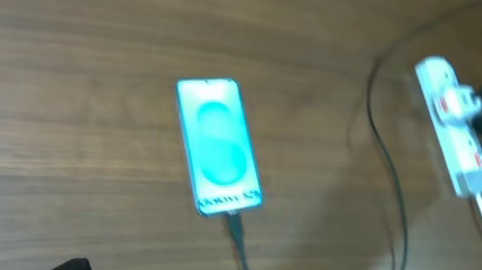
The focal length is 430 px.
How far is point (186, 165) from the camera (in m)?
0.429
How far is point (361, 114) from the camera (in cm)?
55.8
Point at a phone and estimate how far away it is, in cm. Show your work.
Location: (213, 116)
Endpoints: (205, 80), (231, 211)
Size in the image = √((231 − 205)² + (211 − 80)²) = 134 px
Real size ≈ 14.4 cm
Distance = focal length × real size ÷ size in the image = 430 × 14.4 ÷ 134 = 46.2 cm
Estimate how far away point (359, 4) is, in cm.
63.4
